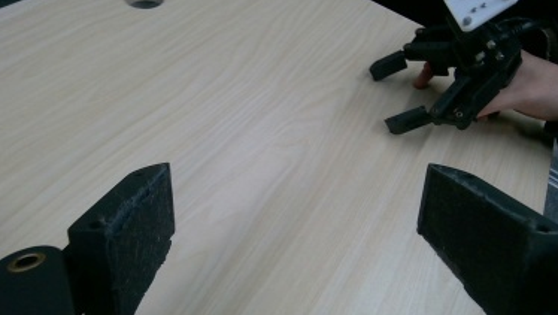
Estimate how far from the lens pixel (202, 27) is. Give it in centimetres. Roughly is fine. Just the number.
Answer: 40
What depth does the camera see pixel (60, 121) at in centimetres? Roughly is fine. Just the number.
Answer: 28
Tell me the distance from the camera to pixel (439, 142). Give it in centimetres. Roughly is fine. Just the number.
Answer: 36
How far is pixel (278, 57) from me, looking through this camera in centimetres? Roughly is fine. Just the number.
Answer: 39
Which would the camera see as farther away: pixel (96, 2) or pixel (418, 193)?
Answer: pixel (96, 2)
distance from camera to pixel (167, 78) in centimetres? Roughly is fine. Just the number.
Answer: 34
